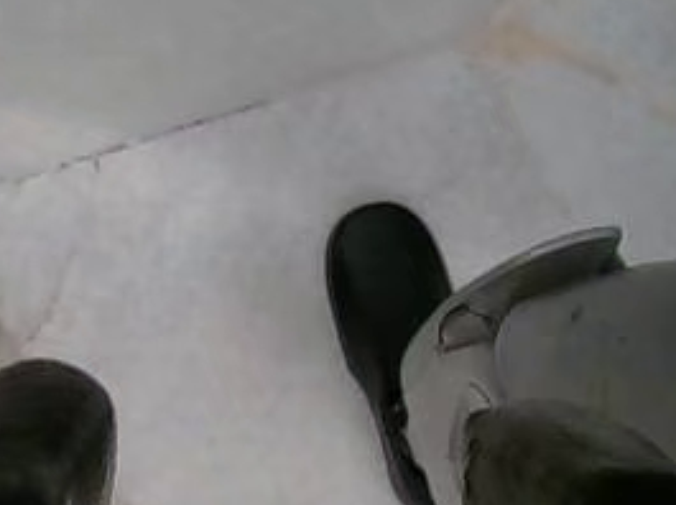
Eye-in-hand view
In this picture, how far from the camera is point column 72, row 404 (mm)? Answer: 90 mm.
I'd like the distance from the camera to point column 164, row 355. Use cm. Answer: 61.3 cm.
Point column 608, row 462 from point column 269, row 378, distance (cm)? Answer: 54.2 cm.
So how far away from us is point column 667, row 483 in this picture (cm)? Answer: 7.8 cm.
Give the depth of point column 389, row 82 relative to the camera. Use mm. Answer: 618 mm.
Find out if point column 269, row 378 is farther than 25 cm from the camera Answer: Yep.
